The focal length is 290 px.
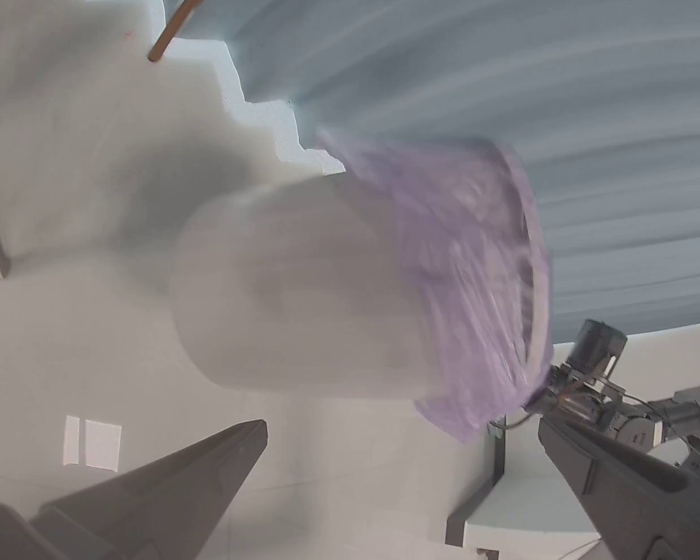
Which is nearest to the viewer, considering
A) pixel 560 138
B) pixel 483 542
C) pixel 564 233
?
pixel 560 138

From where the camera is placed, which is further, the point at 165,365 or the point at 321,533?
the point at 321,533

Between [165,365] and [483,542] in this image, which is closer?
[165,365]

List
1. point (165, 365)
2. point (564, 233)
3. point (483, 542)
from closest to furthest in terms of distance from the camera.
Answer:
point (165, 365) < point (564, 233) < point (483, 542)

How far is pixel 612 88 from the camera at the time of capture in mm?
380

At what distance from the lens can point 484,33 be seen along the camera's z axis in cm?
38.0

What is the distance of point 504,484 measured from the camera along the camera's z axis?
1.528m

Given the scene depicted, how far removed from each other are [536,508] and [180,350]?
1.725 m

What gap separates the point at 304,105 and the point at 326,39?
22.9cm

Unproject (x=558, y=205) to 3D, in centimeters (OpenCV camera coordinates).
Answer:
(60.4, -22.4, 70.5)

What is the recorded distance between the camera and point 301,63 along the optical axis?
46.0cm

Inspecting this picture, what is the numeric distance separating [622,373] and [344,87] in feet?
7.973

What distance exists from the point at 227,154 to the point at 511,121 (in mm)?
607

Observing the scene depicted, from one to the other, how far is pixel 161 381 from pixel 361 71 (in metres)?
0.670

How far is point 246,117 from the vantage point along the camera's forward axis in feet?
1.925

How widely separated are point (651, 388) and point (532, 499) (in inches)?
48.90

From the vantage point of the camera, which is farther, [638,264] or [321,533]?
[638,264]

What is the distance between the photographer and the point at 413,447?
95.7 cm

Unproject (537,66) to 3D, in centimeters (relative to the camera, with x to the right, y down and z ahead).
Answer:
(30.4, -36.9, 36.1)

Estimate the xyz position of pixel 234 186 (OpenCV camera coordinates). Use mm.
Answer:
(-232, -182, 555)

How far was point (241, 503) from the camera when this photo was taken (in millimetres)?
445

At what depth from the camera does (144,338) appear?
0.392 m

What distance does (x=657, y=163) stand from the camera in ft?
1.471
